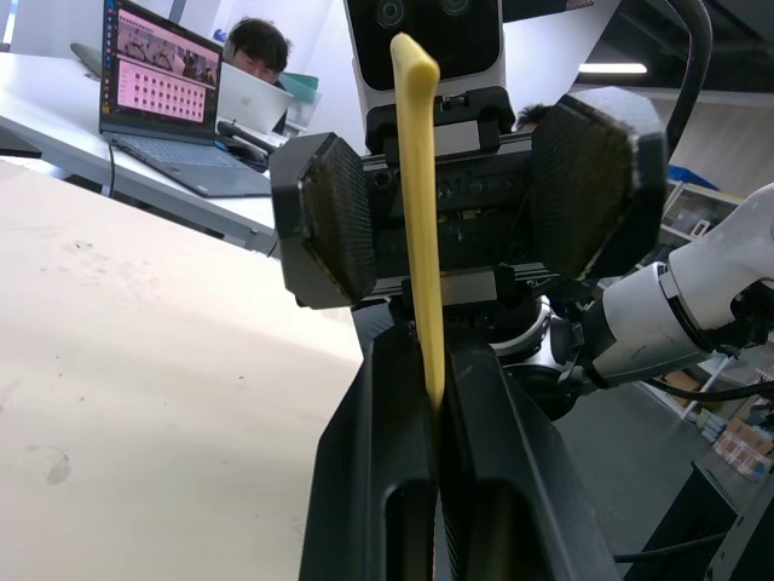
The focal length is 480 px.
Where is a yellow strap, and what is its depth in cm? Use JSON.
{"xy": [416, 205], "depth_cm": 6.2}
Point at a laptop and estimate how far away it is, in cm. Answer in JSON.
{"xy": [169, 91], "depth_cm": 94.2}
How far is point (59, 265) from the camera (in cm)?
39.7
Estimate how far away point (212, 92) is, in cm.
104.2
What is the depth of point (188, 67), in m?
0.965
